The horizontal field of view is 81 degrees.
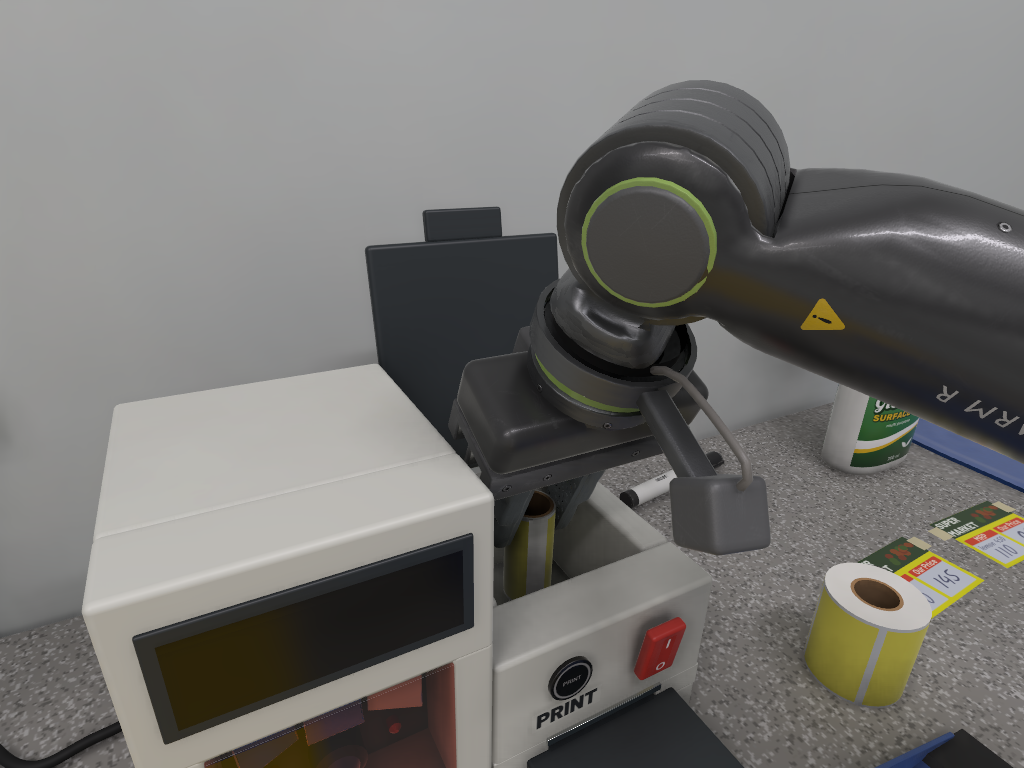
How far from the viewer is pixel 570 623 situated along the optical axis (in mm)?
285

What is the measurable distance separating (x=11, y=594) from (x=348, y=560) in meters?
0.355

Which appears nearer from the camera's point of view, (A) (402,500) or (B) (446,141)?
(A) (402,500)

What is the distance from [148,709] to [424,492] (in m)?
0.108

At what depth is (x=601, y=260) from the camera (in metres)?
0.191

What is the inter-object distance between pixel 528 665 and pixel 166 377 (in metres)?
0.301

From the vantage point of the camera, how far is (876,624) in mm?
349

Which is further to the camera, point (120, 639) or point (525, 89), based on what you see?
point (525, 89)

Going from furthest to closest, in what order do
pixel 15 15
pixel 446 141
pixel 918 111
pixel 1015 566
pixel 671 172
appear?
pixel 918 111, pixel 1015 566, pixel 446 141, pixel 15 15, pixel 671 172

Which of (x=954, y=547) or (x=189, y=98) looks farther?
(x=954, y=547)

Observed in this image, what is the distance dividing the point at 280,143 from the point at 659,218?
0.302m

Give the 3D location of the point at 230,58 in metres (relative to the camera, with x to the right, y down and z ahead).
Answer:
(-0.166, -0.192, 0.355)

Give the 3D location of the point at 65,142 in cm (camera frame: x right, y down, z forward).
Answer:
(-24.7, -13.4, 33.4)

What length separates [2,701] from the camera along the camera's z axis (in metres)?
0.364

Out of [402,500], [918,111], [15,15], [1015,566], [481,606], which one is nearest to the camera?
[402,500]

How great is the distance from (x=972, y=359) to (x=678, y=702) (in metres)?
0.245

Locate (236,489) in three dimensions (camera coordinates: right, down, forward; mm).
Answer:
(-102, 39, 223)

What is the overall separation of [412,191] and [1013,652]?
52.7cm

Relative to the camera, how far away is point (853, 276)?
0.167 metres

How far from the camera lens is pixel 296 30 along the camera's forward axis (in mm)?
366

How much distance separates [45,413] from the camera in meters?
0.376

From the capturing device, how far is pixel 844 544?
51.8 centimetres

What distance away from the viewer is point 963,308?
6.34 inches
